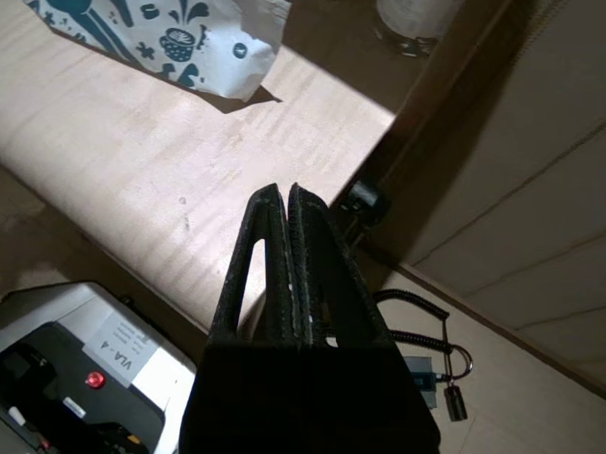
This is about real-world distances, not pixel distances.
[request] what is distance between pixel (490,183) and pixel (113,41)
Tell me briefly.
[reply] It's about 0.58 meters.
[request] Pixel (245,122) is how far from pixel (566,173)? Tell me briefly.
[reply] My estimate is 0.46 meters.
[request] ok so pixel (113,41) and pixel (566,173), which one is further away from the camera in this shot
Tell me briefly.
[reply] Probably pixel (566,173).
[request] Let me know whether pixel (15,81) is farther from the camera than 0.7 meters. True or false?
[reply] False
